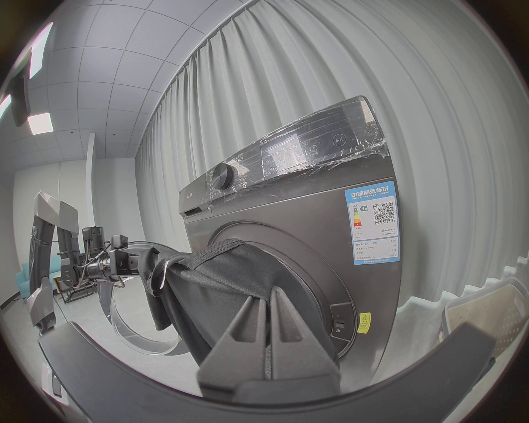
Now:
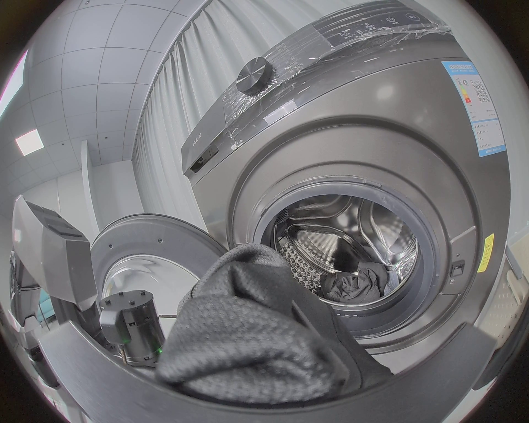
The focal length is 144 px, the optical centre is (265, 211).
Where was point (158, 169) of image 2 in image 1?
[159, 177]
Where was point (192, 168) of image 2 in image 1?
[185, 213]
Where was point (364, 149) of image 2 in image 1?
[275, 242]
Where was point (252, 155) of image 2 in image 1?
[219, 225]
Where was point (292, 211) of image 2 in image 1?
hidden
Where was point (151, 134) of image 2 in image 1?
[157, 142]
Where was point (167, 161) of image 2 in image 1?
[168, 172]
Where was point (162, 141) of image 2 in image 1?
[166, 152]
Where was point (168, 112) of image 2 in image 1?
[175, 127]
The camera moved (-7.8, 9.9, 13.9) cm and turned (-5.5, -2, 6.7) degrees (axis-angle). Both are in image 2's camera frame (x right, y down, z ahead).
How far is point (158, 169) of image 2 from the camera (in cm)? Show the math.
In image 1: (159, 177)
Lens distortion: too large to triangulate
Depth ≈ 186.3 cm
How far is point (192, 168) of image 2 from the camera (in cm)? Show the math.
In image 1: (185, 213)
Lens distortion: too large to triangulate
Depth ≈ 32.5 cm
